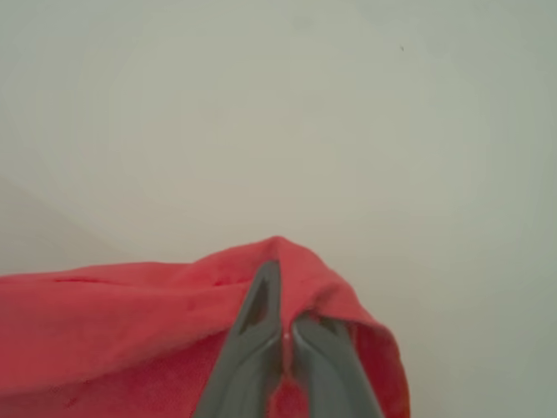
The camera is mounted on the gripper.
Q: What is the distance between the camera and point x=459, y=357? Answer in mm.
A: 270
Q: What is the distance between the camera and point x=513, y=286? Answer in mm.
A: 249
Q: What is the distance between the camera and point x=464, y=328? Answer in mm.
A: 264
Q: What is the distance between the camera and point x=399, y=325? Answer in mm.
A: 273
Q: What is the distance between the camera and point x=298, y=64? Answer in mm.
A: 260
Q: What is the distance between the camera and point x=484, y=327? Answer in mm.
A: 261
